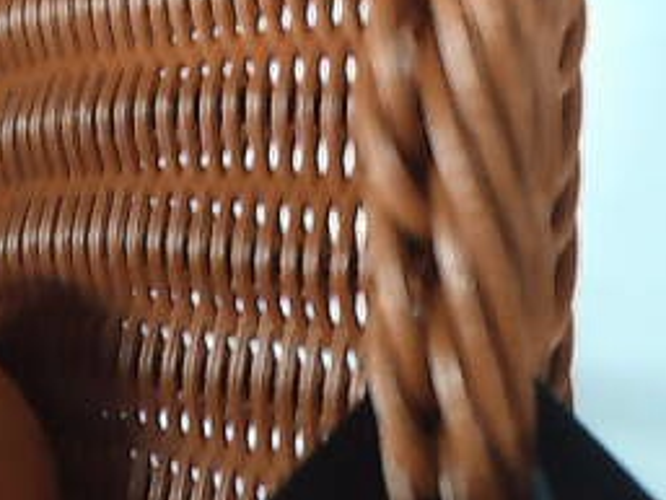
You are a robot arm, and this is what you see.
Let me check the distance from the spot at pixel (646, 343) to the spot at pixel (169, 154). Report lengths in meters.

0.175 meters.

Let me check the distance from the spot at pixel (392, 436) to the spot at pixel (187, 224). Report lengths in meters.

0.106 meters.

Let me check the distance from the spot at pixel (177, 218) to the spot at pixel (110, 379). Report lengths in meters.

0.032 meters.

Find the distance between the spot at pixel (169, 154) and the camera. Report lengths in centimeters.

20.1 centimeters.

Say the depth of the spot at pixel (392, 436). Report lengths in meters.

0.099 meters.

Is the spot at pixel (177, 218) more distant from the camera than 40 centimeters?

No.

